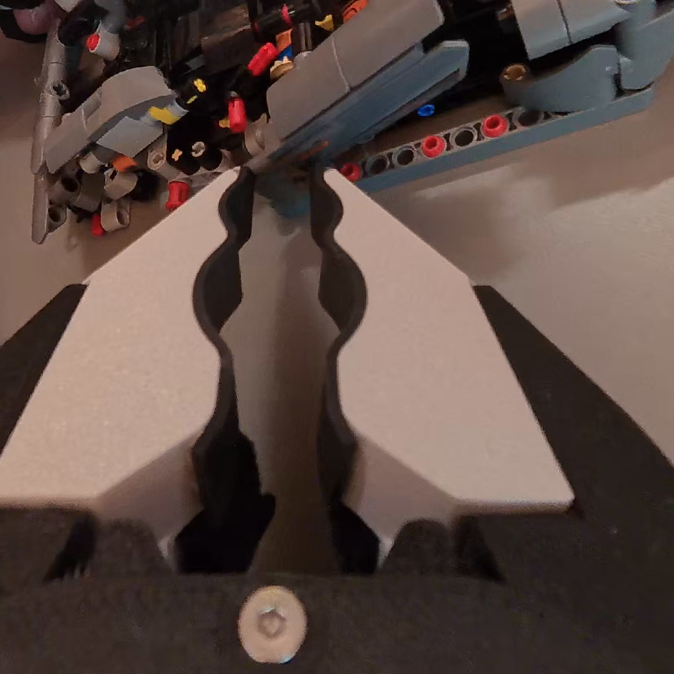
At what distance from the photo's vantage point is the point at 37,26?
0.225 m

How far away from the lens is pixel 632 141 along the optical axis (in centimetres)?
13.7

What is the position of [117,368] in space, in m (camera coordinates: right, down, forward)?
(-0.030, 0.003, 0.078)

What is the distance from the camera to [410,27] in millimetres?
107

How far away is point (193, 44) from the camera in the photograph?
0.496 feet

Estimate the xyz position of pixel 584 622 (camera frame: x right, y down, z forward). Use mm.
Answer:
(22, 25, 62)

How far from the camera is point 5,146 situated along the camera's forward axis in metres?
0.254

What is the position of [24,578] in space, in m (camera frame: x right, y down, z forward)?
(-0.031, 0.022, 0.059)

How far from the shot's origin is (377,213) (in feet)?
0.360

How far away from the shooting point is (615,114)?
5.41 inches

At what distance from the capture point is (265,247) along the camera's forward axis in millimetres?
178

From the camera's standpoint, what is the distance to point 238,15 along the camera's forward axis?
0.143 metres
